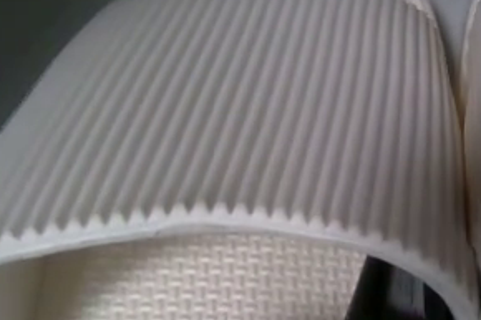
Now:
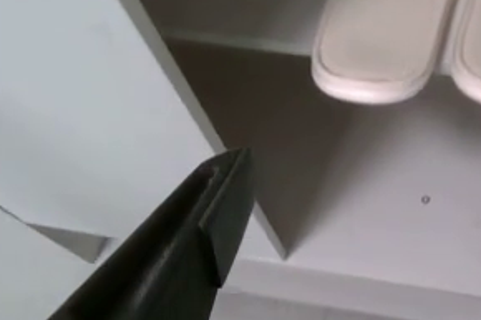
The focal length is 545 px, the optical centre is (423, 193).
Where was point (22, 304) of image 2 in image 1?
out of view
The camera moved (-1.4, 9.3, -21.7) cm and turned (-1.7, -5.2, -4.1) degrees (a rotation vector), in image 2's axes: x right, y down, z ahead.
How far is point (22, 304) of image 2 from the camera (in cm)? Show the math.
In image 1: out of view, so can't triangulate
Depth ~ 61.0 cm
